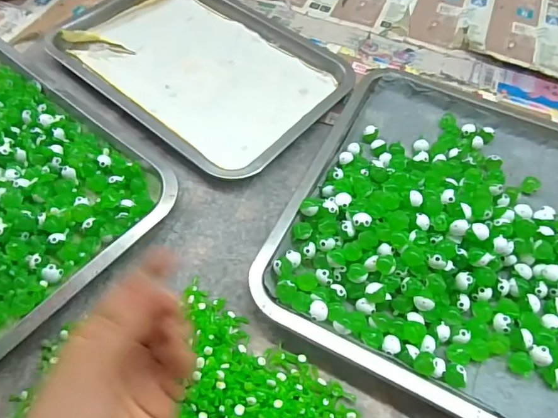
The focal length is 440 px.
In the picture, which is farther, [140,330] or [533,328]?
[533,328]

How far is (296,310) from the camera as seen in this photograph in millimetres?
333

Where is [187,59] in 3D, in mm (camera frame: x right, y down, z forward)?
(-106, -174, 499)

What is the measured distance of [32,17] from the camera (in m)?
0.526

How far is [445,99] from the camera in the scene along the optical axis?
0.465 m

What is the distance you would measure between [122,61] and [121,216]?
0.216 m

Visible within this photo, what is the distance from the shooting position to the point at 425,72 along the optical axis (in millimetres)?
505

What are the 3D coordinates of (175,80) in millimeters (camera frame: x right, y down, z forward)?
(-116, -143, 479)

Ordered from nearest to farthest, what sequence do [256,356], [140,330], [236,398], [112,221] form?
[140,330] < [236,398] < [256,356] < [112,221]

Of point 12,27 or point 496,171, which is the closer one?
point 496,171

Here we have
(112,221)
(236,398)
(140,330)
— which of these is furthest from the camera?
(112,221)

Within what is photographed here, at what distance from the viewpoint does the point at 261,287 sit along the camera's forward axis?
0.337 metres

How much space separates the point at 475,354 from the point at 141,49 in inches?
17.97

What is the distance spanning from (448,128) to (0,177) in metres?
0.416

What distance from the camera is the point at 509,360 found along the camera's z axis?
0.330 m

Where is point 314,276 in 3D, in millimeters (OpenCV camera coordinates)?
(28, 54, 353)

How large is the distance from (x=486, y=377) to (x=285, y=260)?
0.550 feet

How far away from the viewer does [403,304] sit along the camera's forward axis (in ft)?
1.123

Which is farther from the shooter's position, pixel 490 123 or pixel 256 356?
pixel 490 123

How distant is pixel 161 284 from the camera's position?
1.167 ft

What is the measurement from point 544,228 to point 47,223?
0.409 metres

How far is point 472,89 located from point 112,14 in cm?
43.7

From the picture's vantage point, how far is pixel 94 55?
486mm
